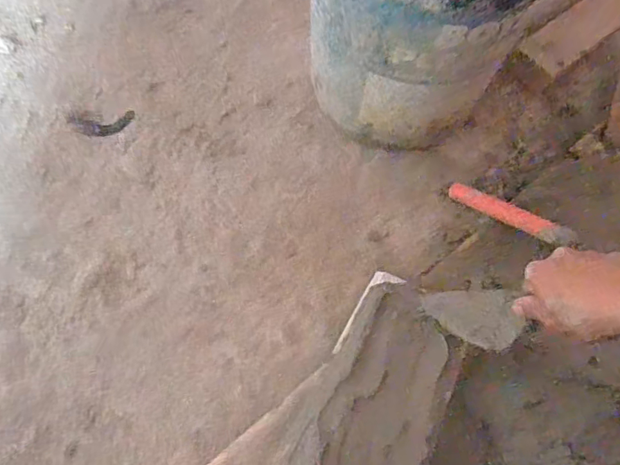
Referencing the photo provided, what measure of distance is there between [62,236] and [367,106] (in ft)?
1.373

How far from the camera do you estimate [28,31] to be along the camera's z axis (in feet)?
2.489

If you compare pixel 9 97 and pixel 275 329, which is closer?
pixel 275 329

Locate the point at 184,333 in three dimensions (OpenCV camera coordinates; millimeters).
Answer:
(-148, 119, 577)

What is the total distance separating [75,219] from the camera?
0.623 meters

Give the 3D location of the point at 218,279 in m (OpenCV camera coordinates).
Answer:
(-0.113, 0.059, 0.606)

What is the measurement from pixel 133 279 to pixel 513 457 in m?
0.476

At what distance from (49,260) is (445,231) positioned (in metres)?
0.502

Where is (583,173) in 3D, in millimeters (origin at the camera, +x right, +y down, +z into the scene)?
(380, -82, 678)

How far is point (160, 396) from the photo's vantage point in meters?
0.545

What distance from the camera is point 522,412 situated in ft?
1.732

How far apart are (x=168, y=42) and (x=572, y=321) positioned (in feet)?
2.256

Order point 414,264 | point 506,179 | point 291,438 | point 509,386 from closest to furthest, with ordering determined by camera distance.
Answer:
point 291,438 → point 509,386 → point 414,264 → point 506,179

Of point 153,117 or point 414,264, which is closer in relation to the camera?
point 414,264

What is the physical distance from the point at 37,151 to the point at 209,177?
0.237 meters

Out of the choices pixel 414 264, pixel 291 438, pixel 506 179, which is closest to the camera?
pixel 291 438

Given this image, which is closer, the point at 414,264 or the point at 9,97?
the point at 414,264

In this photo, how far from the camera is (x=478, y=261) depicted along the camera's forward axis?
2.043ft

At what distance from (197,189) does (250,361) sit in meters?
0.242

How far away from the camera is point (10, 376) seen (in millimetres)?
532

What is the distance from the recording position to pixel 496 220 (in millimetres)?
629

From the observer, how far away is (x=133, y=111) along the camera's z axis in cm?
71.0

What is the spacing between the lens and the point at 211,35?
30.89 inches
